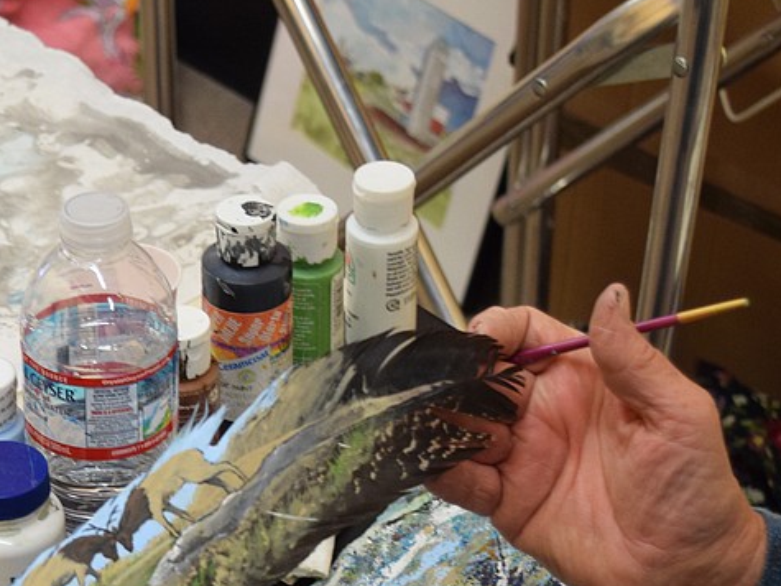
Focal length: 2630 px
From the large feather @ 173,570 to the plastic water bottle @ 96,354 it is 0.20 m.
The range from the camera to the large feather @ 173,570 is 1.17 m.
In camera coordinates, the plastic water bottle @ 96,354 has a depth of 1.34 m.
